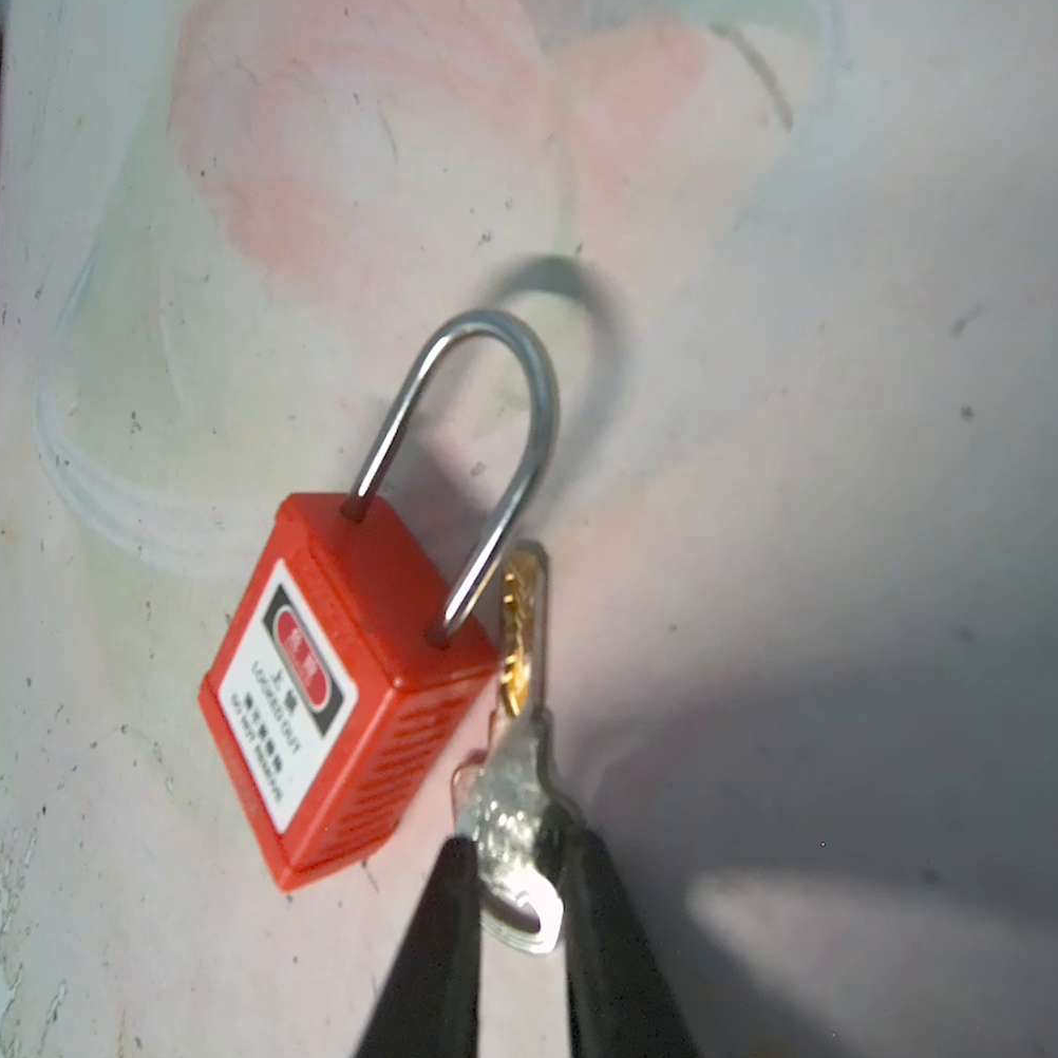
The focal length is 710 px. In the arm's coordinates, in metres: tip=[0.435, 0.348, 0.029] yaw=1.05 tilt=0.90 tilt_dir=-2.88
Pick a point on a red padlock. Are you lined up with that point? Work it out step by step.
Red padlock: at (346, 713)
Where the gripper would land if it went straight down: (540, 855)
Offset right in the image ~ -0.020 m
Offset up in the image ~ 0.017 m
Image right, in the arm's axes = (cos(yaw), sin(yaw)) = (cos(1.05), sin(1.05)) = (0.498, 0.867)
Image up, in the arm's axes = (-sin(yaw), cos(yaw)) = (-0.867, 0.498)
Move = offset right * image right + offset up * image up = -0.020 * (0.498, 0.867) + 0.017 * (-0.867, 0.498) = (-0.025, -0.009) m
New position = tip + move = (0.435, 0.348) + (-0.025, -0.009) = (0.410, 0.339) m
Length of the move = sqrt((-0.025)**2 + (-0.009)**2) = 0.027 m
Lined up (within 0.02 m)? 0.027 >= 0.02, so no
